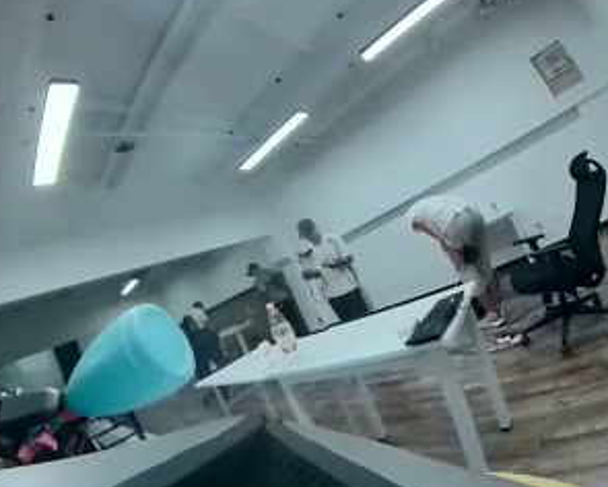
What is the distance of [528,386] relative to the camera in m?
1.688

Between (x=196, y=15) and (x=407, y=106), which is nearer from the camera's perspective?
(x=196, y=15)

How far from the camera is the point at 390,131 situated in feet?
16.041

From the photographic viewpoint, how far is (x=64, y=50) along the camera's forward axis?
221.8cm

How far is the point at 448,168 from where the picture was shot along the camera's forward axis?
4.481 m

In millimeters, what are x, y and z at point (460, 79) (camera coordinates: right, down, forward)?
(2338, -2383, 4151)

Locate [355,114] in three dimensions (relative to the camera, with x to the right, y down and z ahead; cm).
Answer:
(90.9, -219.6, 517.1)

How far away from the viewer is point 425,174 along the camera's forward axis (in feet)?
15.364

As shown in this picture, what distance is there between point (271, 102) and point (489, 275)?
3.627 m

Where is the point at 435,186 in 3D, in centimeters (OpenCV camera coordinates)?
(202.0, -86.1, 464.8)

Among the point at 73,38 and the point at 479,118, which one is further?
the point at 479,118

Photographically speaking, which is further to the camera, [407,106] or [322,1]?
[407,106]

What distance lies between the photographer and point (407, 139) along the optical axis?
4.755 metres

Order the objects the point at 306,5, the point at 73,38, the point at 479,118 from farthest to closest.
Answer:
1. the point at 479,118
2. the point at 306,5
3. the point at 73,38

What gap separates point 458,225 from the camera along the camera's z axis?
9.117 feet

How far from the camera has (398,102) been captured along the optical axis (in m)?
4.728

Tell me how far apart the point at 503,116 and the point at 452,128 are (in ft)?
2.457

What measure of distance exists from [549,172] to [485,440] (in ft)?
12.557

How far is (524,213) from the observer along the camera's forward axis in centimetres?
400.2

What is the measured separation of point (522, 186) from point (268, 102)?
12.447ft

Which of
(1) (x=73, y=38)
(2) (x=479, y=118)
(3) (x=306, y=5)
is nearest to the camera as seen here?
(1) (x=73, y=38)

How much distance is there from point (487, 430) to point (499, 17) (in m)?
5.075

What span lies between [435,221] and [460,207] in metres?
0.270
